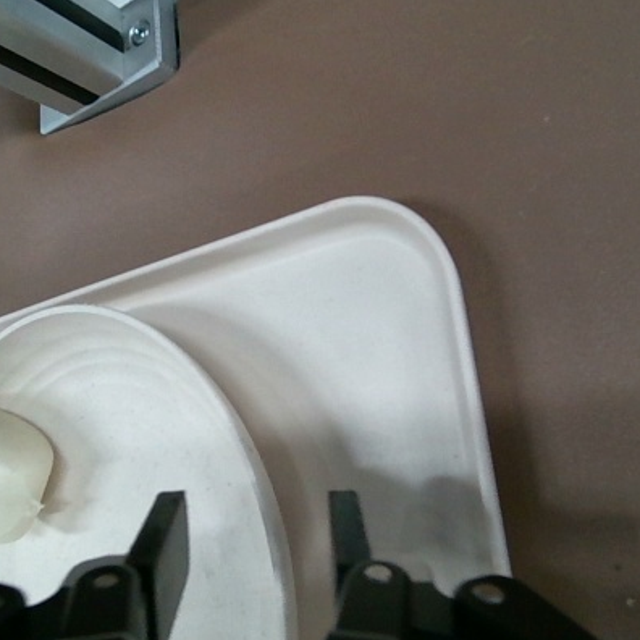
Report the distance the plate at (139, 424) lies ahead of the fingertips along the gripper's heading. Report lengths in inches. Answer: 2.6 in.
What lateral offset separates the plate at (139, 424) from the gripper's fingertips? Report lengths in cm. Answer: Left: 4.6 cm.
